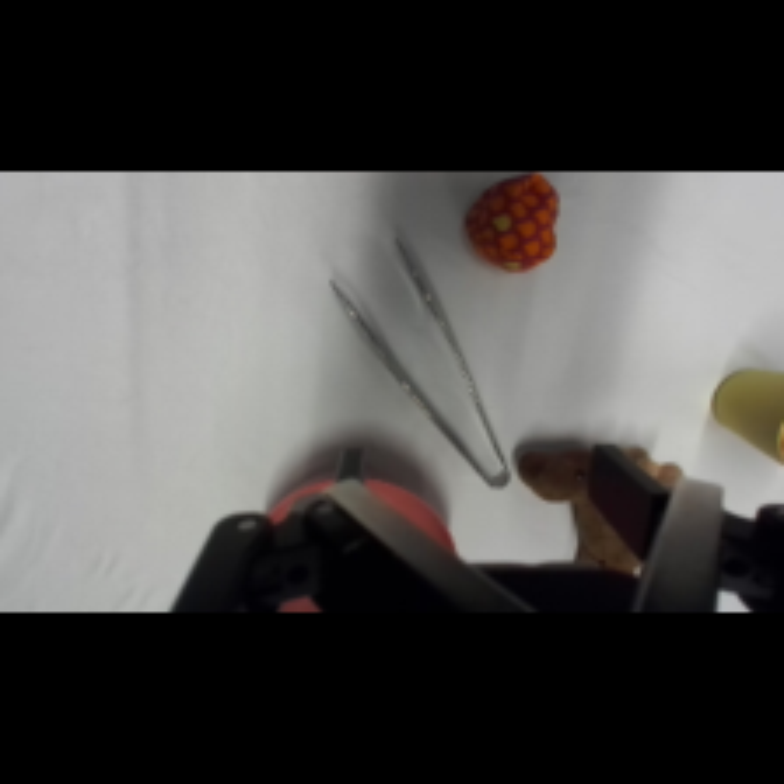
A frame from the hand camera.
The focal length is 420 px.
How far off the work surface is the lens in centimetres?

Around 36.6 cm

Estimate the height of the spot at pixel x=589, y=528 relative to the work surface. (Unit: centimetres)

Around 3.8 cm

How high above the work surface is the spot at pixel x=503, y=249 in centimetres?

Around 4.8 cm

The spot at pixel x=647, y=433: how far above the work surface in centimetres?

Around 0.0 cm

